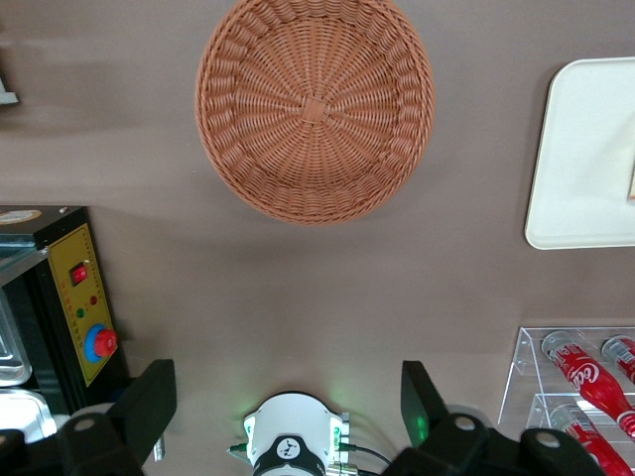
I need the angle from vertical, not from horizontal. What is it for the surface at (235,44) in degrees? 31
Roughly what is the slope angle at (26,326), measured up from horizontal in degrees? 8
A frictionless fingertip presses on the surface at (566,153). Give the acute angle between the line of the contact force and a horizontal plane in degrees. 90
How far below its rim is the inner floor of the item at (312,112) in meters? 0.05
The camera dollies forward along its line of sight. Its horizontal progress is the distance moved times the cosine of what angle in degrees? 68
